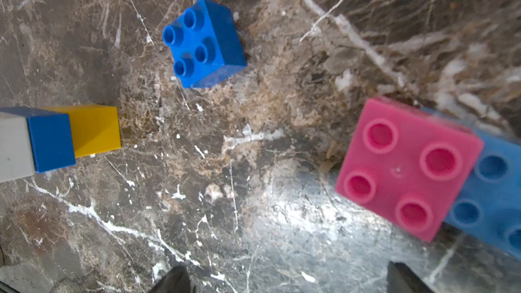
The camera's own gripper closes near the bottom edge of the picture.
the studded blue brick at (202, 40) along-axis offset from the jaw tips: 66 mm
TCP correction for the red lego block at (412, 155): right 35 mm, up 52 mm
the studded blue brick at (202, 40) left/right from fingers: left 44 mm
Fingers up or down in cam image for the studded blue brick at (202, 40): up
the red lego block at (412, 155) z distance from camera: 71 mm
